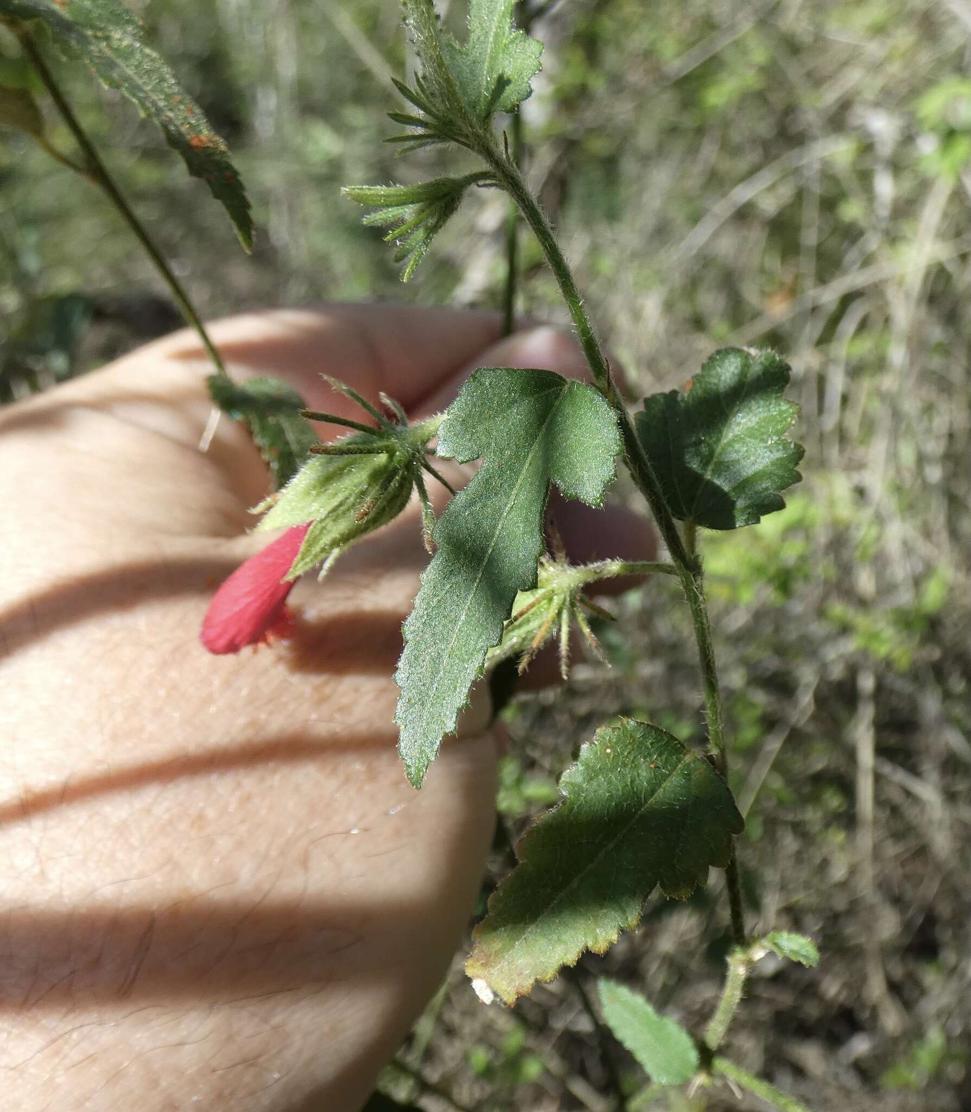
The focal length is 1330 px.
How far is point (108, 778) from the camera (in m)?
0.178
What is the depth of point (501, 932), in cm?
14.3
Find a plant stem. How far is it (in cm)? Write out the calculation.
Position in the image: (641, 478)
Endpoints: (491, 145), (741, 940)
Size in the image = sqrt((741 - 491)**2 + (940 - 145)**2) = 833 px
Physical size ~ 8.8 cm
Depth = focal length * physical size / size in the image = 1330 * 8.8 / 833 = 14.1 cm
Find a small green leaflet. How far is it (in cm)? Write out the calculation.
Position in the image: (494, 534)
Endpoints: (408, 777), (554, 377)
Size in the image = sqrt((554 - 408)**2 + (777 - 377)**2) = 426 px
Physical size ~ 4.3 cm
Depth = focal length * physical size / size in the image = 1330 * 4.3 / 426 = 13.4 cm
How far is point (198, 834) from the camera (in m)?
0.177
